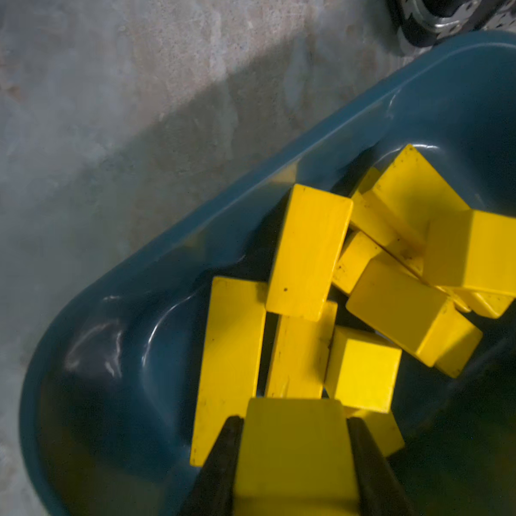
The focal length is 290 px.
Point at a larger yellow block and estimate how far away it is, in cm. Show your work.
Pixel: (480, 256)
Edges: (473, 290), (486, 212)
Span in pixels = sqrt((486 - 473)**2 + (290 - 212)**2) = 79 px
True span ~ 3.1 cm
Distance from the camera = focal length * true span / span in pixels = 290 * 3.1 / 79 = 11.4 cm
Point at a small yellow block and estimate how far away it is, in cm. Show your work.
Pixel: (302, 337)
Edges: (273, 344), (328, 354)
Span in pixels = sqrt((328 - 273)**2 + (354 - 344)**2) = 56 px
True span ~ 2.9 cm
Distance from the camera = focal length * true span / span in pixels = 290 * 2.9 / 56 = 15.0 cm
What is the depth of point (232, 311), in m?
0.147
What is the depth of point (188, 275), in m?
0.144
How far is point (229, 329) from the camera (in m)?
0.147
